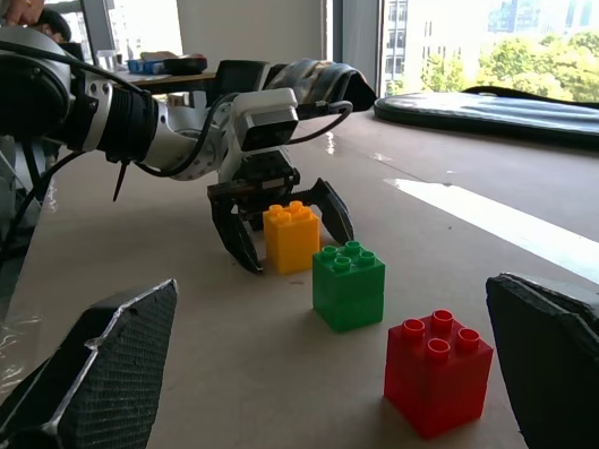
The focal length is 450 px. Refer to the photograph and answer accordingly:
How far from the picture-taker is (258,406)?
0.202 metres

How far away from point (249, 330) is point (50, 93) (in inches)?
8.41

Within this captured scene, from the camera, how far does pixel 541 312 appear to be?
7.7cm

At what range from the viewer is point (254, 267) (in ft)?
1.033

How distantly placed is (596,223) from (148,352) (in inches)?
15.85

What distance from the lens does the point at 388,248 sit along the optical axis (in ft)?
1.140

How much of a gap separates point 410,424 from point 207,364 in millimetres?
105

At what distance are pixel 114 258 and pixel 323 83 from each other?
28.36 inches

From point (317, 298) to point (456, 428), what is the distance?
106mm

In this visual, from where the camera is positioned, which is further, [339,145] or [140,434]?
[339,145]

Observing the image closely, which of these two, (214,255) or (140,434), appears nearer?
(140,434)

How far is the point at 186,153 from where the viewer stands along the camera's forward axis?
0.397 meters

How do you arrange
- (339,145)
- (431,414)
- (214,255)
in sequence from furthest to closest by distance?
(339,145) → (214,255) → (431,414)

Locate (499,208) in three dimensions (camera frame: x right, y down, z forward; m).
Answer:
(0.184, -0.014, 0.412)

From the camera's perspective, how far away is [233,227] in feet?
1.073

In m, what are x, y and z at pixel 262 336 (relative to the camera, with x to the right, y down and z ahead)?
(-0.021, 0.064, 0.252)

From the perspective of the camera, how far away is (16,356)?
242mm

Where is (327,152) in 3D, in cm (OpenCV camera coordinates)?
(3.9, -10.0, 62.4)

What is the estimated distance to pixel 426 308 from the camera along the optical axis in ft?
0.897

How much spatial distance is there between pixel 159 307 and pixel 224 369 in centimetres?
14.9

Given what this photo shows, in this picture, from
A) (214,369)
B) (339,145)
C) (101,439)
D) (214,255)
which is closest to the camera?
(101,439)

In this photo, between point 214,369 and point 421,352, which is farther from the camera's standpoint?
point 214,369

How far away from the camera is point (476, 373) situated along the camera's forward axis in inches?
7.05
